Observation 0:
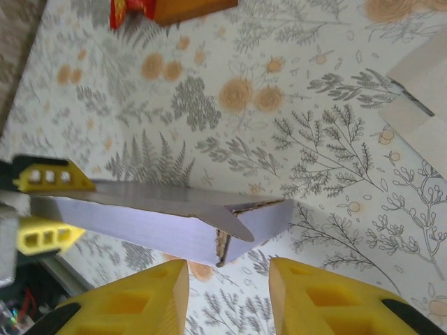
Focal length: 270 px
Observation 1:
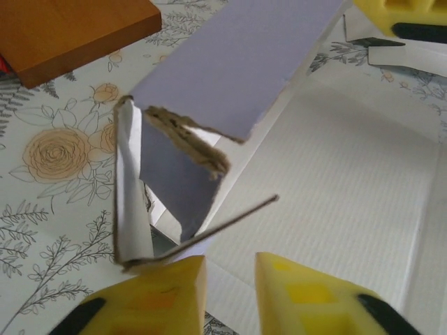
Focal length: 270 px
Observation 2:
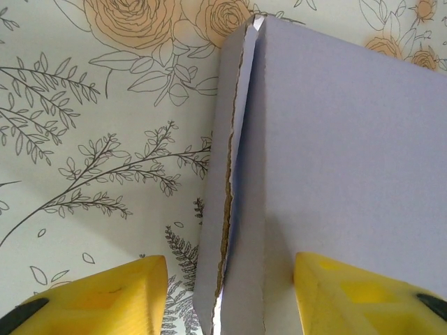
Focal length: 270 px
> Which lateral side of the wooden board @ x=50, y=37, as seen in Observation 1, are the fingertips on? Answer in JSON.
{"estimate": "right"}
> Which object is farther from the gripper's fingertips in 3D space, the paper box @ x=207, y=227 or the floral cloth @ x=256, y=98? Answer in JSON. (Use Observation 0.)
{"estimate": "floral cloth"}
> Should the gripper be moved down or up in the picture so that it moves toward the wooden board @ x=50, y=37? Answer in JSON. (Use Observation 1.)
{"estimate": "up"}
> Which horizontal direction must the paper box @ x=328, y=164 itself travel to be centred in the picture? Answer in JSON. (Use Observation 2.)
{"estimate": "left"}
